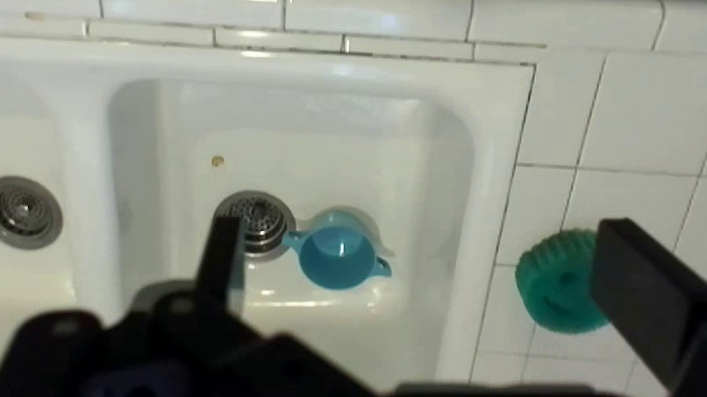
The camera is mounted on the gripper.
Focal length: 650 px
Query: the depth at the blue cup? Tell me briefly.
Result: Around 85.7 centimetres.
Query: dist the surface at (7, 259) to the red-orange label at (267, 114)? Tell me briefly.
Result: This image doesn't seem to have a red-orange label in it.
